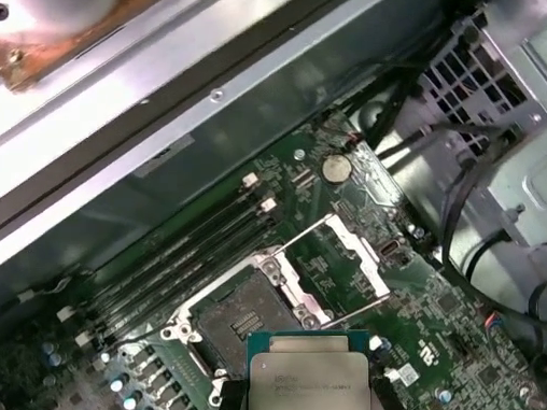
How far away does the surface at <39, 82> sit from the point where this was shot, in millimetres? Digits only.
326
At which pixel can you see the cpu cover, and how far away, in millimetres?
<365, 264>, 291 mm
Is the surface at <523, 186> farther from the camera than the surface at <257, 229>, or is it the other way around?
surface at <257, 229>
